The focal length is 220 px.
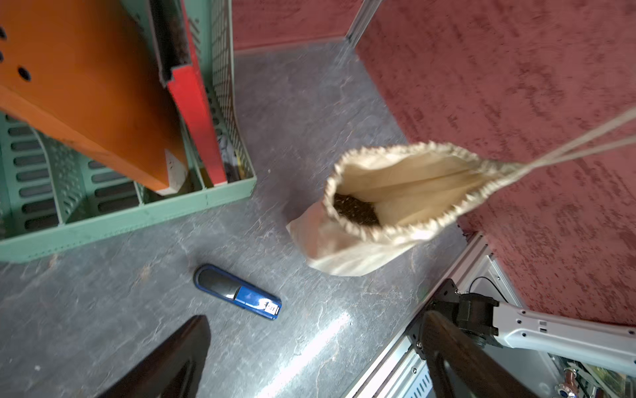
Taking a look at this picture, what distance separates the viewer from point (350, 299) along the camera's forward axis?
18.81 inches

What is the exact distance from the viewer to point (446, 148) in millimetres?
115

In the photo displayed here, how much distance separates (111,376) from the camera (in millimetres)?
309

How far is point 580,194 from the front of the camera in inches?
19.59

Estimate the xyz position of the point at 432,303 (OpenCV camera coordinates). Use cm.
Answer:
(28.2, 24.1, 54.0)

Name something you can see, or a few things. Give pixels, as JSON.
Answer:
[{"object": "drawstring", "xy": [571, 146]}]

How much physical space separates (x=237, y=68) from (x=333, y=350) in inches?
24.28

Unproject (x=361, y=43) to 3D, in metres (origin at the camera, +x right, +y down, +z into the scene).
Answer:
(0.157, -0.492, 0.765)

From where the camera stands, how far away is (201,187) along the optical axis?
0.411m

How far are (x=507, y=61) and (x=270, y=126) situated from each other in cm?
55.6

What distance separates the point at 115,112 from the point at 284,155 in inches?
12.51

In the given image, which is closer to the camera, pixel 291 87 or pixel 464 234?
pixel 291 87

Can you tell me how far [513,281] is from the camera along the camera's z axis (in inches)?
27.08

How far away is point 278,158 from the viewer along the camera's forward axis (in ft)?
1.661

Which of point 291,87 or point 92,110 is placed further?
point 291,87

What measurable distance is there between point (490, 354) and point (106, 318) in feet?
2.727

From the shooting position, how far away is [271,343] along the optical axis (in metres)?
0.396

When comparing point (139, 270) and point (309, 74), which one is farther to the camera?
point (309, 74)
